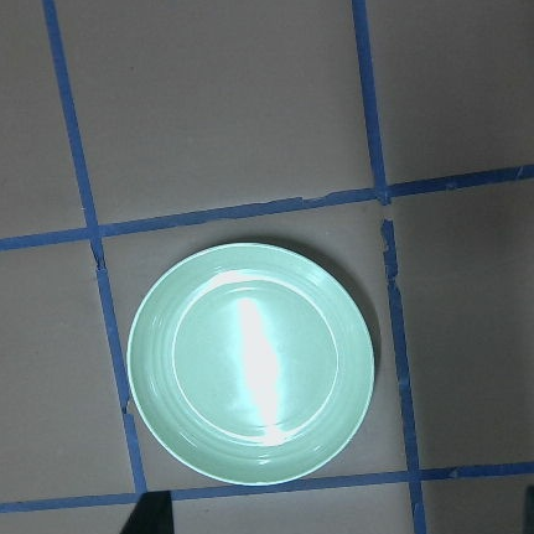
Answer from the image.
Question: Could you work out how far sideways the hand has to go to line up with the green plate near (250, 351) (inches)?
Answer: That's 2.1 in left.

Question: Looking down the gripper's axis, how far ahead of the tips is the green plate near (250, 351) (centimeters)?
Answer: 32.3 cm in the pointing direction.

